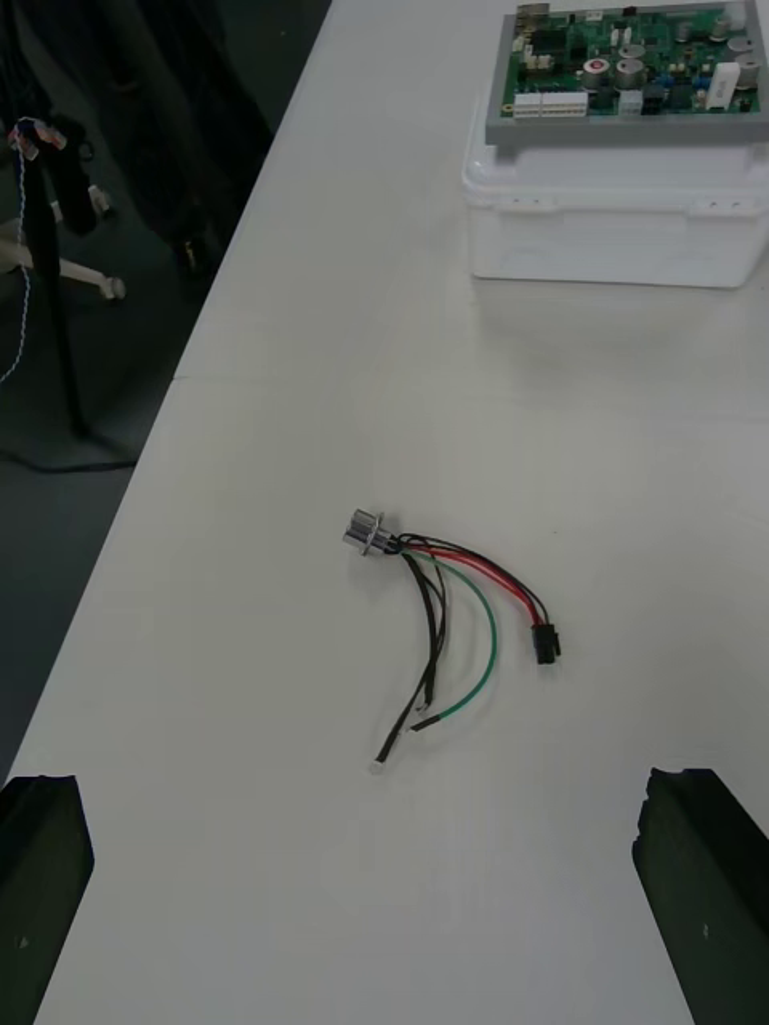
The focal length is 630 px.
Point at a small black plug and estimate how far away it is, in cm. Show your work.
Location: (545, 643)
Edge pixels: (543, 623), (549, 664)
Span in pixels = √((549 − 543)² + (664 − 623)²) = 41 px
True span ≈ 2.7 cm
Depth = focal length × true span ÷ span in pixels = 630 × 2.7 ÷ 41 = 41.5 cm
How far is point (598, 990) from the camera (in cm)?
33.5
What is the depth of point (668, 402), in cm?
50.6
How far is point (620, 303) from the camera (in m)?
0.562
